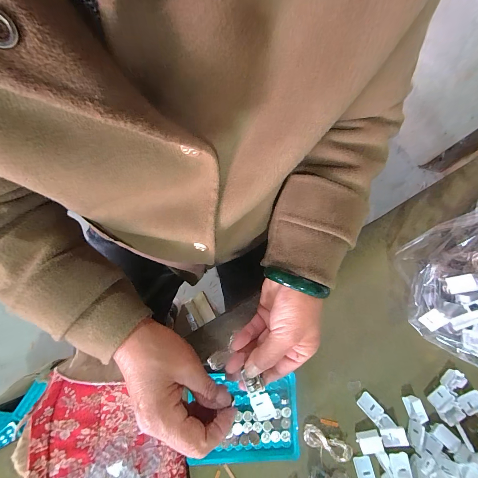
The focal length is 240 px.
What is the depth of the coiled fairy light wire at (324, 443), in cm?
28.7
